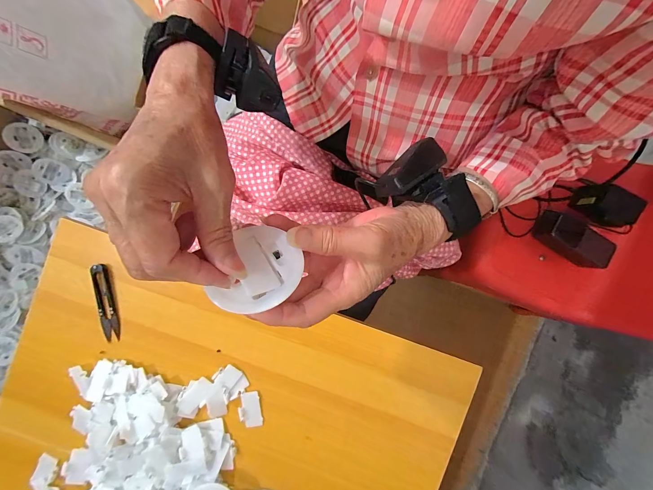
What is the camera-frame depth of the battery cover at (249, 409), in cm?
36.9
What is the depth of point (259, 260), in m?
0.186
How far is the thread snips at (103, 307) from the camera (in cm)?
37.0
